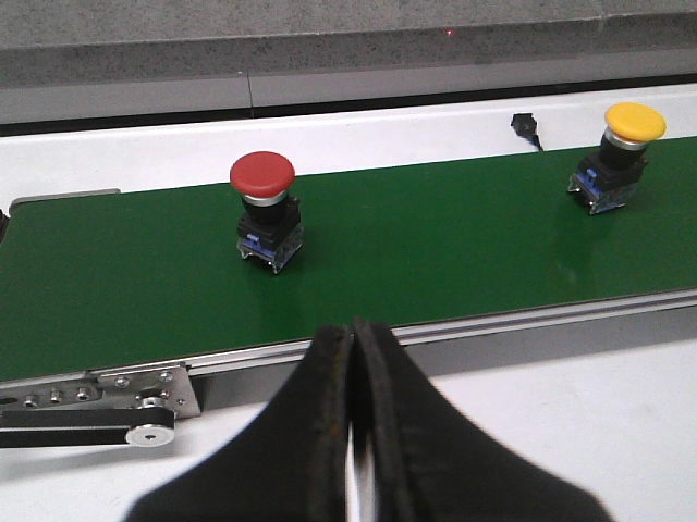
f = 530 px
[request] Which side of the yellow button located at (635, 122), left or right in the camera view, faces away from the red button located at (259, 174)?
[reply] right
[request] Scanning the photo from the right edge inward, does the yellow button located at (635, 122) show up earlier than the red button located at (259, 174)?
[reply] yes
